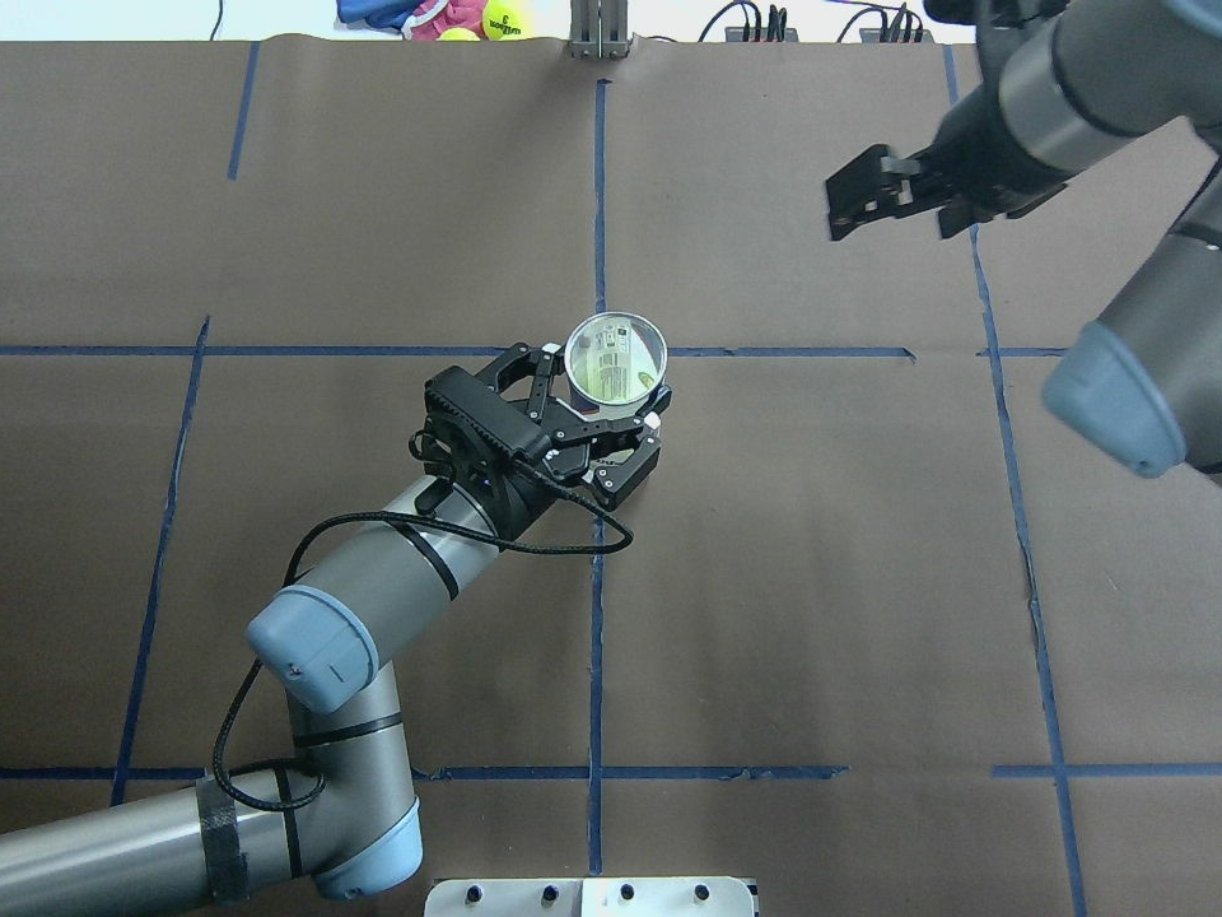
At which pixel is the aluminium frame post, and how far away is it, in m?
(598, 31), 0.992 m
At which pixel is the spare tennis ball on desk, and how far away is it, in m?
(500, 19), 1.123 m
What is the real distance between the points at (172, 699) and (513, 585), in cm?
30.8
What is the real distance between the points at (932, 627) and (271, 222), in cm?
77.7
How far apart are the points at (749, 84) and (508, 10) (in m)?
0.330
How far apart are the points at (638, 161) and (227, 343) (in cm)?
47.4
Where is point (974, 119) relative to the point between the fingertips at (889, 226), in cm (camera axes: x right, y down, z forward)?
0.1, -2.0, -15.7
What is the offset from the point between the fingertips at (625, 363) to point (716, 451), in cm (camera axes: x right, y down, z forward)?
8.8, 6.7, 17.0
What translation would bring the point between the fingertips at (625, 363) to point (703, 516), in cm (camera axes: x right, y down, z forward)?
7.4, 12.8, 14.7
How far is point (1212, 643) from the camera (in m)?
0.798
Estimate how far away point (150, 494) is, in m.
0.833
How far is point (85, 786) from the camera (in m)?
0.746
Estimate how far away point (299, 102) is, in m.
0.993
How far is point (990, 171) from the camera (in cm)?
51.0
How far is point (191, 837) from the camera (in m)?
0.553
